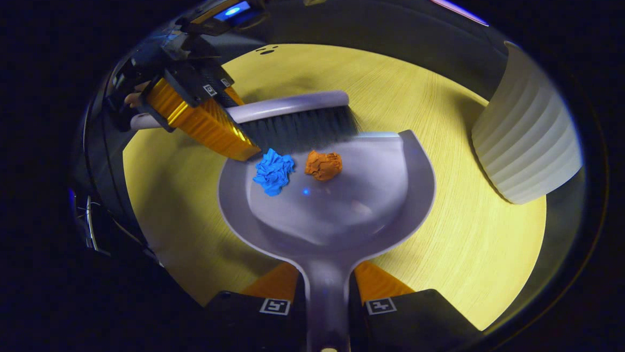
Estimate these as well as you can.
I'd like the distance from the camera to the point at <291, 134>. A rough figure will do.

It's about 186mm away.

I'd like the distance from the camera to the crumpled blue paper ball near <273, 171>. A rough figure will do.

It's about 187mm away.

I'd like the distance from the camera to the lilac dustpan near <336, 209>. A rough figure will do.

It's about 172mm away.

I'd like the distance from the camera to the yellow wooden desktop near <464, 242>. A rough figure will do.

It's about 139mm away.

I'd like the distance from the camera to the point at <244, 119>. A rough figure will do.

It's about 160mm away.

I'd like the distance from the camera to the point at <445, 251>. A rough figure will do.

It's about 142mm away.

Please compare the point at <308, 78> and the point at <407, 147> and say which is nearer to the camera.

Pretty sure it's the point at <407, 147>.

